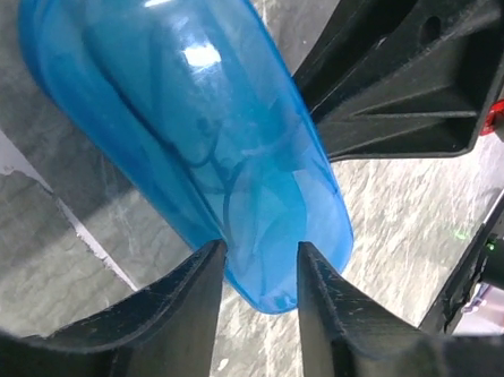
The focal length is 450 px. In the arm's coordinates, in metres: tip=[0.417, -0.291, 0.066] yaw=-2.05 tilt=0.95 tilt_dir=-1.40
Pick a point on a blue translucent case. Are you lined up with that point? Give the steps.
Blue translucent case: pixel (144, 42)
Where the gripper would land if it went straight down: (249, 246)
Error right in the picture ~ -0.030 m
Error up in the picture ~ 0.066 m
Picture right, in the arm's axes = (cos(yaw), sin(yaw)) = (cos(-2.05), sin(-2.05)) = (-0.461, -0.887)
Picture up, in the arm's axes = (-sin(yaw), cos(yaw)) = (0.887, -0.461)
Move = error right * picture right + error up * picture up = -0.030 * (-0.461, -0.887) + 0.066 * (0.887, -0.461) = (0.072, -0.004) m
Target = tip + move = (0.417, -0.291) + (0.072, -0.004) = (0.489, -0.295) m
Length of the move = sqrt(0.072**2 + (-0.004)**2) = 0.072 m
Lined up (within 0.02 m)? 0.072 >= 0.02, so no
